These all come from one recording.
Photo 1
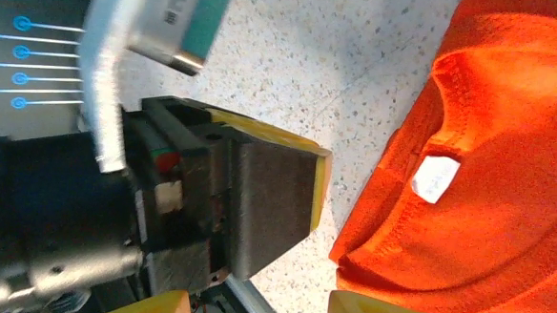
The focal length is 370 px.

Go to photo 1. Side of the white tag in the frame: right.
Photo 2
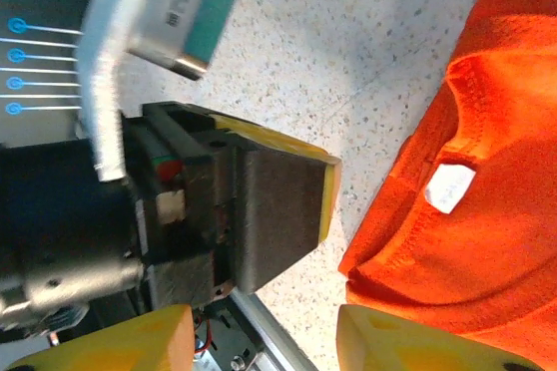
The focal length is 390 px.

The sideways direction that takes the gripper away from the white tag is left.
